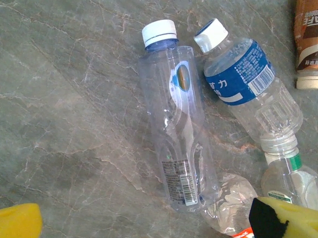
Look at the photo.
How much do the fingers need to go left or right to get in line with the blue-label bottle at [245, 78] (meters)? 0.102 meters to the right.
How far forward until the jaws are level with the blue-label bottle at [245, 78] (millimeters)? Close to 152 millimeters.
